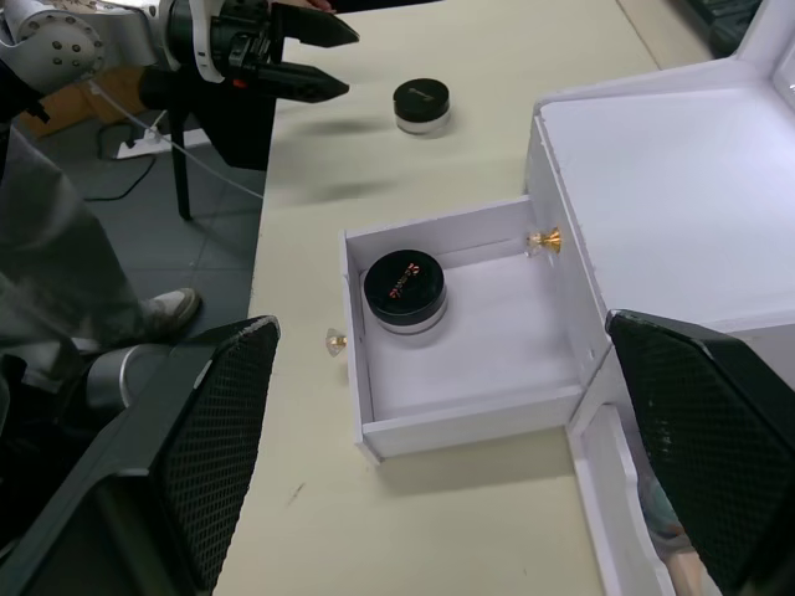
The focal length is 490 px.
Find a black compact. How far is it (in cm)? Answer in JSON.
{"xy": [404, 284], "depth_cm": 31.4}
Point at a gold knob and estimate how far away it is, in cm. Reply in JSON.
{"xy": [336, 338], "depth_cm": 31.1}
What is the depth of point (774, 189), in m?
0.232
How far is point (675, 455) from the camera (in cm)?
8.0
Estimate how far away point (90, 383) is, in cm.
44.4
